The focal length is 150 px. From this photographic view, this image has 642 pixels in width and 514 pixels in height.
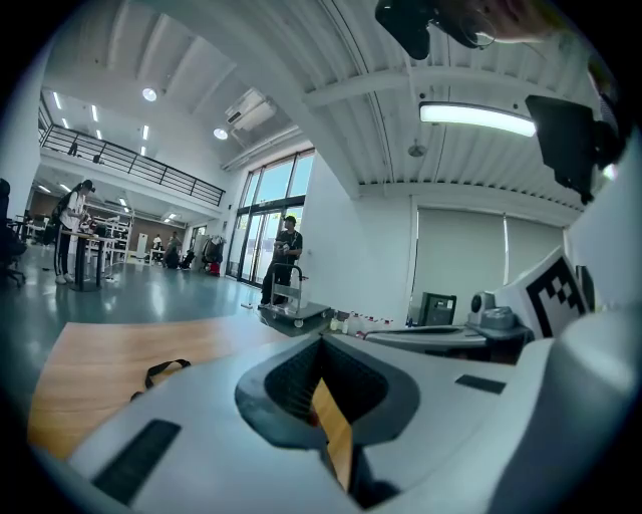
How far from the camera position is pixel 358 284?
2653 millimetres

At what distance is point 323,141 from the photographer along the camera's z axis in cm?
157.1

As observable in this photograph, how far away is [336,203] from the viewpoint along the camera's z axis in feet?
10.089

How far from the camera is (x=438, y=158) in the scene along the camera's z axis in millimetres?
1560

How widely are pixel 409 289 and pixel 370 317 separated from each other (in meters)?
0.797

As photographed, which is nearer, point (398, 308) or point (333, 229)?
point (398, 308)

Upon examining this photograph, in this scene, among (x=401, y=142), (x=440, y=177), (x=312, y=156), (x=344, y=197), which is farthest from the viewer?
(x=312, y=156)

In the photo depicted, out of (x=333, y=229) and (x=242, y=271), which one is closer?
(x=333, y=229)

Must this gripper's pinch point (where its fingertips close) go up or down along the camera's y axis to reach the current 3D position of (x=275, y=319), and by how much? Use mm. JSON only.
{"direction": "down", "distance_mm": 889}

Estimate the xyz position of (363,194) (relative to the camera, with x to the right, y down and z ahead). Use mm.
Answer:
(853, -1275, 2748)

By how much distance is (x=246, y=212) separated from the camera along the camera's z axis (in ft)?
16.407

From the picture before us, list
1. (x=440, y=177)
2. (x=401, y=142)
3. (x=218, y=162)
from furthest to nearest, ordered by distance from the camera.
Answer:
(x=218, y=162)
(x=440, y=177)
(x=401, y=142)

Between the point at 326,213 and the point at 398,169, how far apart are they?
1.640 meters

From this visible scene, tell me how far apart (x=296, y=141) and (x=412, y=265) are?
4611 millimetres

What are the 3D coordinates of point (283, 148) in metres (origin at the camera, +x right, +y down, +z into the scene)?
(-1.165, -3.587, 4.146)

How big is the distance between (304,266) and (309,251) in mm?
342

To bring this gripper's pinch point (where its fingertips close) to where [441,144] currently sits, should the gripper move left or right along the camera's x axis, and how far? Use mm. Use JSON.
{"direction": "right", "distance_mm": 1536}

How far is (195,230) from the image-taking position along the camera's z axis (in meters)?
5.862

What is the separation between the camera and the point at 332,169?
2.063 metres

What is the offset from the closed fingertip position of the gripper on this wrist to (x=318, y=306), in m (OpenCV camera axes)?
(-0.031, 0.810, 2.596)

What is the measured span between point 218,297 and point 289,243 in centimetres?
189.1

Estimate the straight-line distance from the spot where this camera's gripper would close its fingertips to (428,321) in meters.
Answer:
2.171

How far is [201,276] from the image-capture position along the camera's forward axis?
166.42 inches

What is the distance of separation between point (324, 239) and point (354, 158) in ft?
5.311

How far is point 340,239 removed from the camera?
293.6 cm

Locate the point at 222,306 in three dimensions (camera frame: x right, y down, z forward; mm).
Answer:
(-1705, 823, 2323)

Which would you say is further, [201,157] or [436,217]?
[201,157]
